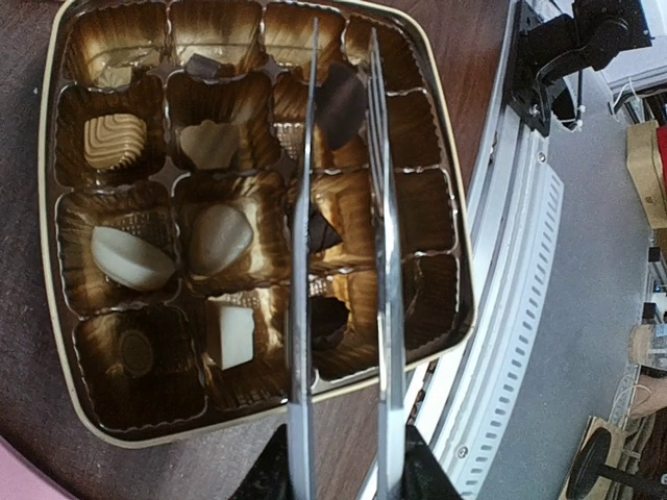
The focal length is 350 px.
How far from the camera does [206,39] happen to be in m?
0.128

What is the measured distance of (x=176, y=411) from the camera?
0.367ft

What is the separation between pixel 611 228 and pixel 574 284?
0.152 metres

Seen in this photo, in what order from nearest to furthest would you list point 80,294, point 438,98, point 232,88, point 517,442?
point 80,294 → point 232,88 → point 438,98 → point 517,442

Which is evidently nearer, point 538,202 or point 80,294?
point 80,294

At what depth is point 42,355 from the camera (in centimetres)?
12.2

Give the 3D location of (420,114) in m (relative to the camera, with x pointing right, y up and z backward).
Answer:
(0.040, 0.075, -0.168)

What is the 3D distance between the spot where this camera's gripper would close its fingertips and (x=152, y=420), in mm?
71

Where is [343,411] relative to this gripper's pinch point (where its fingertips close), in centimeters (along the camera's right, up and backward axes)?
(-0.1, -3.7, -10.3)

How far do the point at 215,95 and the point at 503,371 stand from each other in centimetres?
27.8

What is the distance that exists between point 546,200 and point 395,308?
297 millimetres

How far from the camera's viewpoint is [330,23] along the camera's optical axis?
0.147 metres

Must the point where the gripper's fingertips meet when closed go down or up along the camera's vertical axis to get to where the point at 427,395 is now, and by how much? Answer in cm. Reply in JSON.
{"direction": "down", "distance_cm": 4.0}

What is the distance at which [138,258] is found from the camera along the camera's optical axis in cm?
12.2

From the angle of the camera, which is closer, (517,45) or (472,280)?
(472,280)

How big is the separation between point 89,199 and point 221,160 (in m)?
0.060

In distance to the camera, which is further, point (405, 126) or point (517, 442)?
point (517, 442)

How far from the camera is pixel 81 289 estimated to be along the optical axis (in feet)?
0.330

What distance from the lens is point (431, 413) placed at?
22.6cm

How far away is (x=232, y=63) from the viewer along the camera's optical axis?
140mm

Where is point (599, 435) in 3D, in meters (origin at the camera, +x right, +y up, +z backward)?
(0.344, -0.235, -0.342)

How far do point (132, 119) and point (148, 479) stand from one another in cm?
17.7

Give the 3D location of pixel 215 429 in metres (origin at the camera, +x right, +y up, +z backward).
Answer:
(-0.046, -0.061, -0.110)

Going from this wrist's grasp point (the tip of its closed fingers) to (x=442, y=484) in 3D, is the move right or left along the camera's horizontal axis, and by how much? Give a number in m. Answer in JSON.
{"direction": "right", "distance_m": 0.020}

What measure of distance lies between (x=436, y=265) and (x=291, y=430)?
0.423 feet

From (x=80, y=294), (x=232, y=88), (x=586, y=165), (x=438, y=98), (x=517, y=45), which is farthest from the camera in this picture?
(x=586, y=165)

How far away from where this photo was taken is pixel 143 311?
0.130 metres
